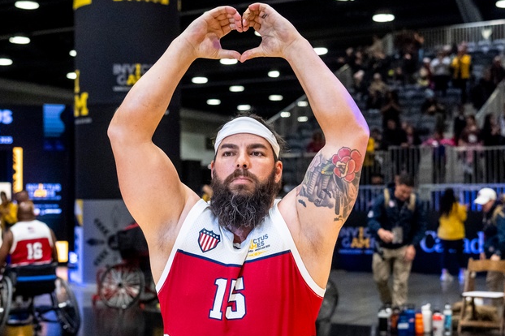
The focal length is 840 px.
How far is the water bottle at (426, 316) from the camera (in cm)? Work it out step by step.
Edges: (425, 303), (429, 333)
Real size ≈ 31.9 cm
Size in pixels = √((429 − 425)² + (333 − 303)²) = 30 px
Depth = focal length × real size / size in pixels = 840 × 31.9 / 30 = 893.2 cm
